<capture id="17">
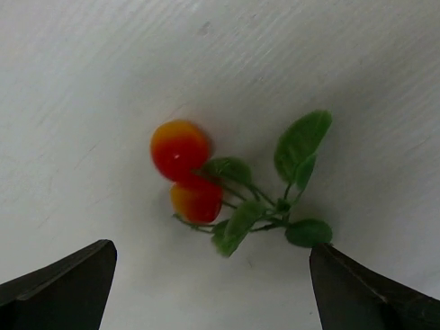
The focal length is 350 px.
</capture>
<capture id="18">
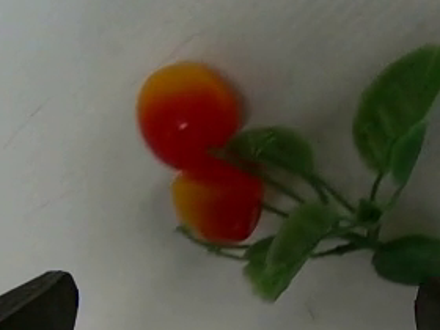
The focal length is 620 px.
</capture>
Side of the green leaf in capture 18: right.
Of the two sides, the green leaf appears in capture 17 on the right.
